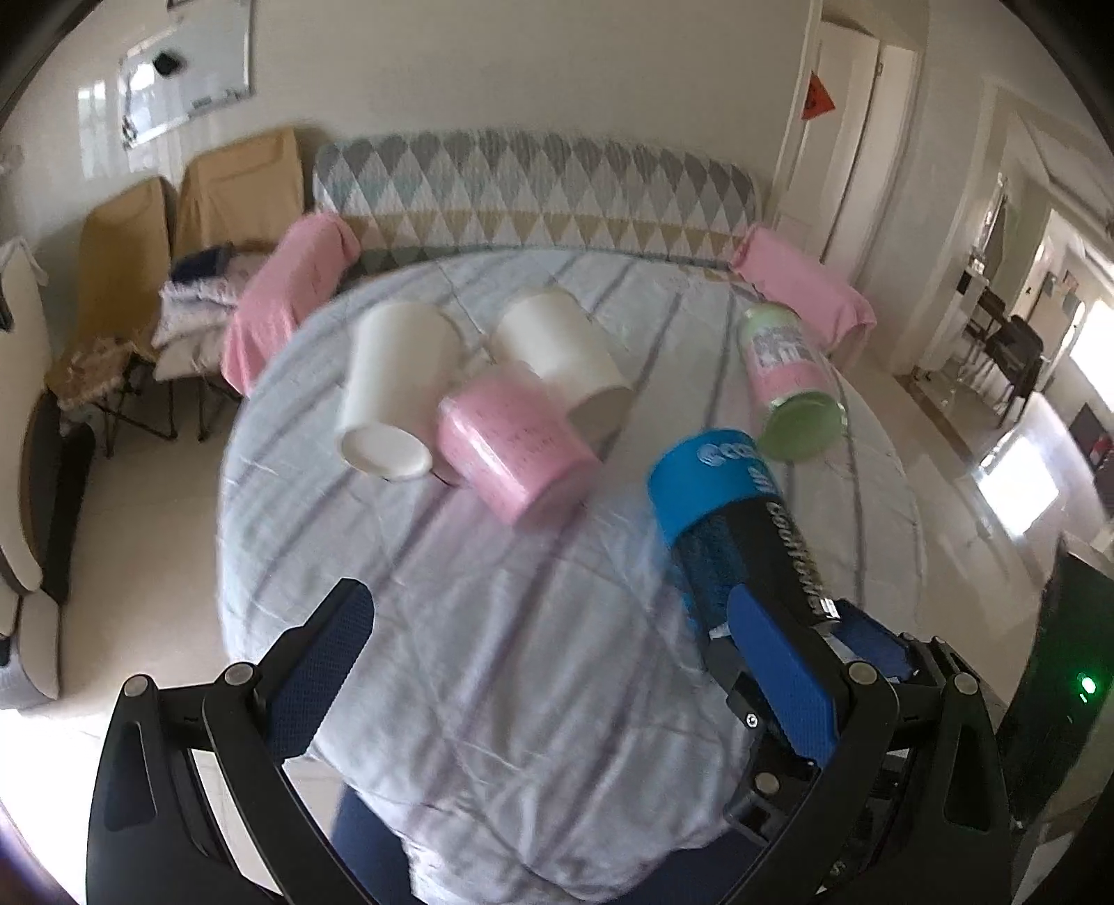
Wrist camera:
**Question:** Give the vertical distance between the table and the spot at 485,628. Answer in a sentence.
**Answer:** Its height is 0.0 centimeters.

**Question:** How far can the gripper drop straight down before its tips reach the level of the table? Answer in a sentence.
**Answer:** The drop is 6.7 centimeters.

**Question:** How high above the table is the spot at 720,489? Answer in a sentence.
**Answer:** It's 5.1 centimeters up.

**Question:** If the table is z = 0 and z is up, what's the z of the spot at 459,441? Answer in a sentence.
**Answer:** It's 4.0 centimeters up.

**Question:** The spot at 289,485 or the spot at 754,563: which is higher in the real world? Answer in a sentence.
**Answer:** It's the spot at 754,563.

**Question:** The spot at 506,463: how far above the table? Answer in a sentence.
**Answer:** It's 4.3 centimeters up.

